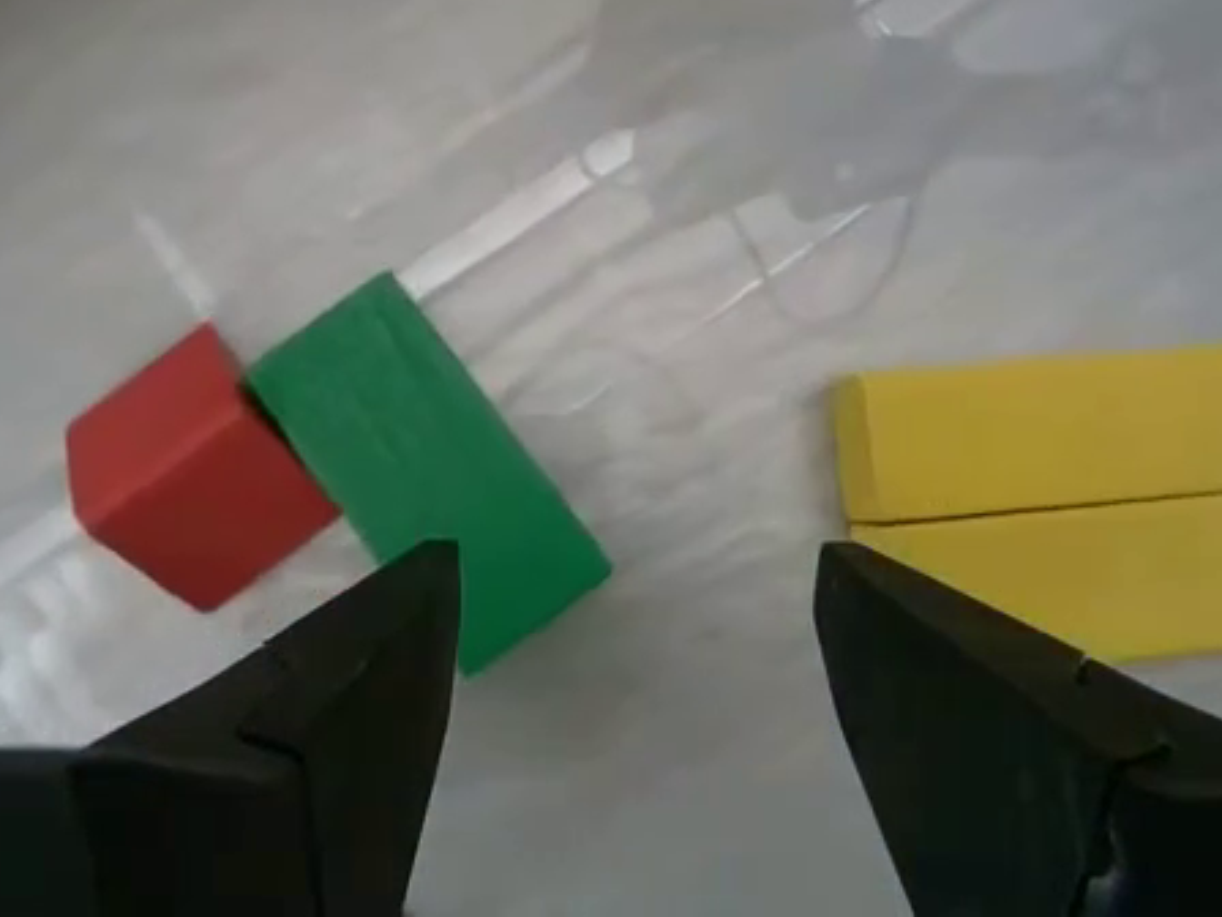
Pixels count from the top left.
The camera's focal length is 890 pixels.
> Edge to edge, how wide is the green block at (364, 386)? Measure in cm.
3
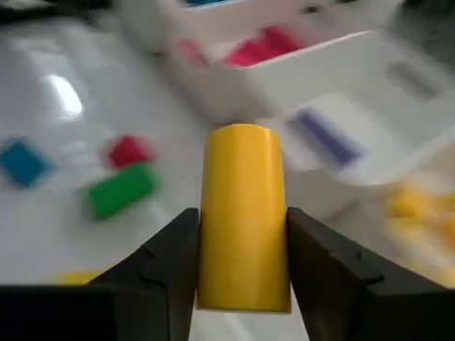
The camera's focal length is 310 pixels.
> Edge to edge, how wide is the yellow cylinder? Measure in cm.
3
